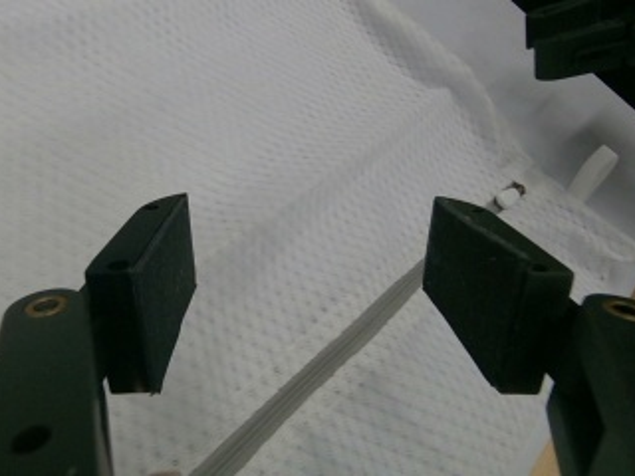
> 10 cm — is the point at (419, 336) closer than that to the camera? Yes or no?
no
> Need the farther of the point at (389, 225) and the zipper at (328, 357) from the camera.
the point at (389, 225)
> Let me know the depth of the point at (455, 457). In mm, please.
188 mm
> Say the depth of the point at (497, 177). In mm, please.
287 mm
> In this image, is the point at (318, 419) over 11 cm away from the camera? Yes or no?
yes
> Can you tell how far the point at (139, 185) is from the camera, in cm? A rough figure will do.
19 cm
